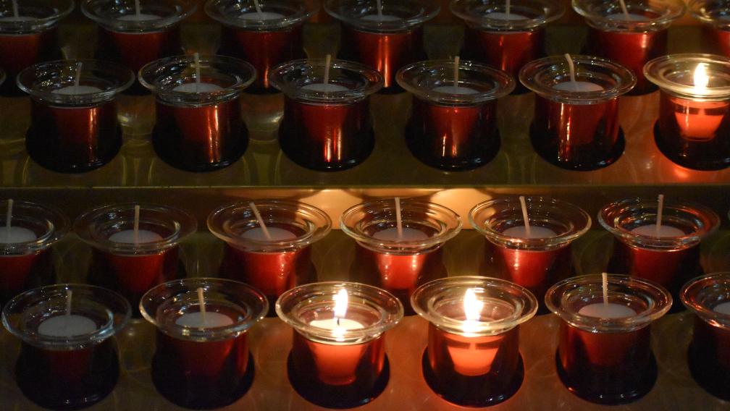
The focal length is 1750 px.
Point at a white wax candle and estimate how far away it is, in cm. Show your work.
Pixel: (67, 325)
Opposite edges: (38, 327), (95, 324)
Span in pixels = sqrt((95 - 38)^2 + (327 - 324)^2) = 57 px
Actual span ≈ 3.7 cm
Depth = focal length * actual span / span in pixels = 1750 * 3.7 / 57 = 113.6 cm
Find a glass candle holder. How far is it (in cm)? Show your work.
Pixel: (473, 337)
Opposite edges: (471, 276), (476, 406)
Span in pixels = sqrt((476 - 471)^2 + (406 - 276)^2) = 130 px
Actual span ≈ 8.3 cm
Depth = focal length * actual span / span in pixels = 1750 * 8.3 / 130 = 111.7 cm
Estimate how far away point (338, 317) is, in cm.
109.3
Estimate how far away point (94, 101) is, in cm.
114.8
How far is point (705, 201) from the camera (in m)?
1.221
